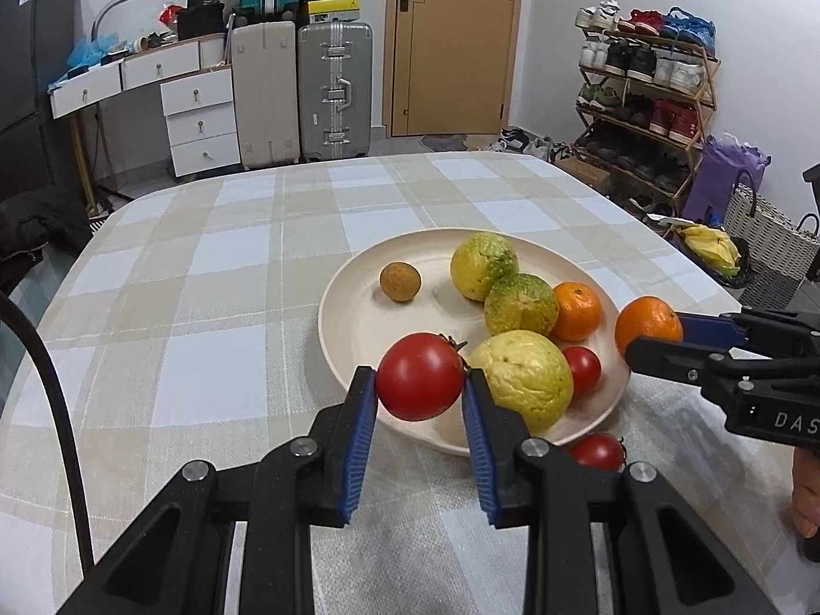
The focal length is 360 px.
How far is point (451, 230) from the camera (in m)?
0.352
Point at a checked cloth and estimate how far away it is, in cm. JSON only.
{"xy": [193, 279], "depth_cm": 32.0}
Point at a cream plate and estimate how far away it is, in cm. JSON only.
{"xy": [358, 320], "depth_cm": 27.8}
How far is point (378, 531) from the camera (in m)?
0.159
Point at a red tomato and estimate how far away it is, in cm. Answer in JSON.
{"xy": [583, 368], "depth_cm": 21.4}
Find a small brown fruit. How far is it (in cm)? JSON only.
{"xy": [399, 282], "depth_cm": 28.9}
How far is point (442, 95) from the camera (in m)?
2.997
